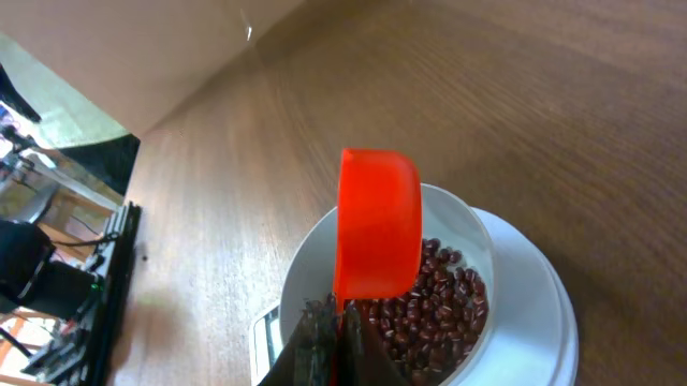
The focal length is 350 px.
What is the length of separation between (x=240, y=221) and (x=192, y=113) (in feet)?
1.546

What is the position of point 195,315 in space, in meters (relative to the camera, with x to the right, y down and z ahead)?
(-0.155, 0.132, 0.372)

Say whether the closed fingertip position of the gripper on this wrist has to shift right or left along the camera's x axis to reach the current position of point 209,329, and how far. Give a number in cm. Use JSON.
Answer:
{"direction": "left", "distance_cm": 13.1}

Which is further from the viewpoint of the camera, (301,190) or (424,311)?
(301,190)

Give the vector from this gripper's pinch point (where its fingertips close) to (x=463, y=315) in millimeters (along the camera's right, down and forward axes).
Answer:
(64, 30, 87)

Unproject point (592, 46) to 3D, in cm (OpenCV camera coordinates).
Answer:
(21.8, -12.7, 29.9)

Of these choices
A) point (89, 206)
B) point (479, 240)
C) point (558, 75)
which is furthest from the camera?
point (89, 206)

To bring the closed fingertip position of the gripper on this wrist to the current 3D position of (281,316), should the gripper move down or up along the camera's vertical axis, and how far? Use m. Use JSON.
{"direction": "down", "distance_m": 0.034}

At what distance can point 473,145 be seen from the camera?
304mm

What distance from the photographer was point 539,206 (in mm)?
242

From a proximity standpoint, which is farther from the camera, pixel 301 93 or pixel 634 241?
pixel 301 93

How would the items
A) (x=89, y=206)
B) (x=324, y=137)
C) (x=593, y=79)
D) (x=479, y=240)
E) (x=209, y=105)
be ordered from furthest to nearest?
(x=89, y=206), (x=209, y=105), (x=324, y=137), (x=593, y=79), (x=479, y=240)

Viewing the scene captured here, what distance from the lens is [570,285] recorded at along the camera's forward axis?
0.205 meters

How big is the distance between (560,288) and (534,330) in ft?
0.109

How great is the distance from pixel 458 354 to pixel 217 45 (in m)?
0.865

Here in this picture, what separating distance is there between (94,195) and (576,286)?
2.544 meters

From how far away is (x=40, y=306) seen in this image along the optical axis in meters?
0.409

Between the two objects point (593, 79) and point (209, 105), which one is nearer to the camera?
point (593, 79)

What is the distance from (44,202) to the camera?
1879mm

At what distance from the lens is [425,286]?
0.651 feet

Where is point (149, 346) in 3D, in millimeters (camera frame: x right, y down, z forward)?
(-212, 172, 383)

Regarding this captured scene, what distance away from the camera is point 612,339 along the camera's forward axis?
0.181 meters

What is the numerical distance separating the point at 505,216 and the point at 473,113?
0.390 ft

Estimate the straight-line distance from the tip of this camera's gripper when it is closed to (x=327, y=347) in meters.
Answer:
0.023

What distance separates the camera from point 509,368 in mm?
163

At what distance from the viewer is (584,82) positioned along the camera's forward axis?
28.2 centimetres

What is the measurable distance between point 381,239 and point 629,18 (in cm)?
35.1
